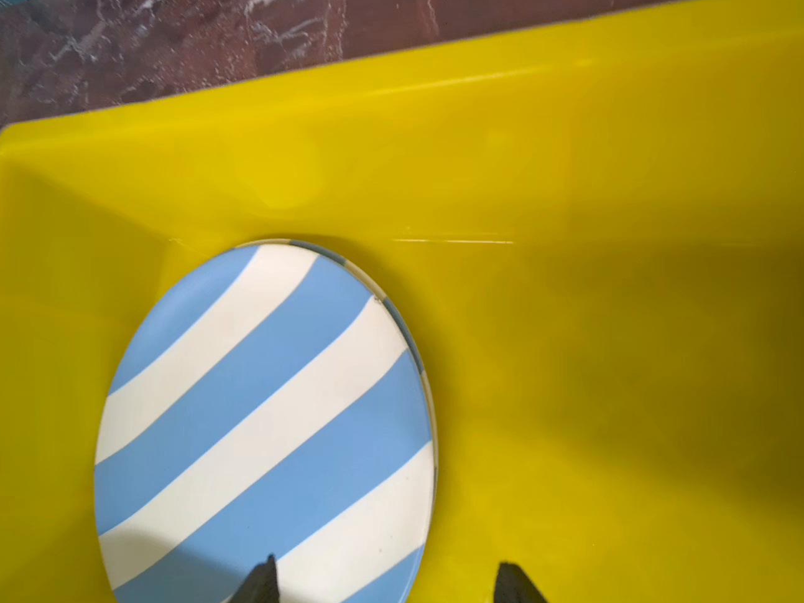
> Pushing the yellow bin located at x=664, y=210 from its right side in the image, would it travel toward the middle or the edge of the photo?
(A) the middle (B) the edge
(A)
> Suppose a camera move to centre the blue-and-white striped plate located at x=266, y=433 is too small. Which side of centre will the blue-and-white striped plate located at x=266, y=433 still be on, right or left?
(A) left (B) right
(A)
